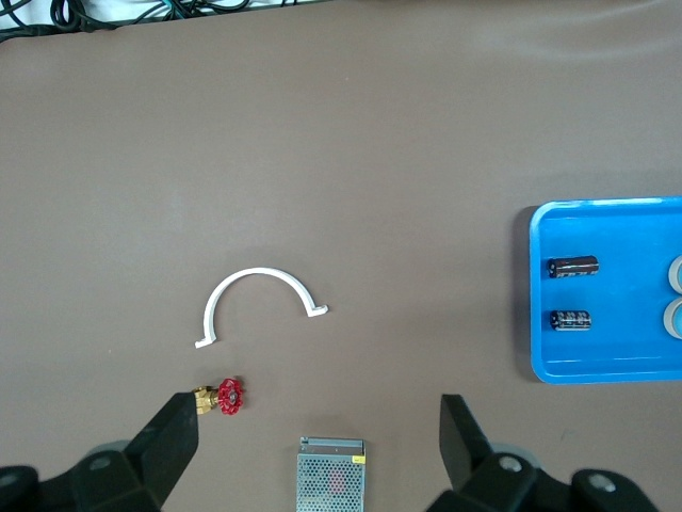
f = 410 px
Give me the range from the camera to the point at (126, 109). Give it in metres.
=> In camera coordinates, the point at (126, 109) has a depth of 0.607 metres.
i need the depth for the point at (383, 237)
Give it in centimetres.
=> The point at (383, 237) has a depth from the camera of 61.3 centimetres.
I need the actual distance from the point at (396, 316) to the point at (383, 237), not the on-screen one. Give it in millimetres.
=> The straight-line distance between the point at (396, 316) and the point at (383, 237) is 120 millimetres.
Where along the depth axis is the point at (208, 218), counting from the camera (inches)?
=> Relative to the camera, the point at (208, 218) sits at a depth of 24.2 inches.
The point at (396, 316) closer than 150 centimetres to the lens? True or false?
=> true
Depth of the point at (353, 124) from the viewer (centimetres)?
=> The estimated depth of the point at (353, 124) from the camera is 60.6 centimetres.
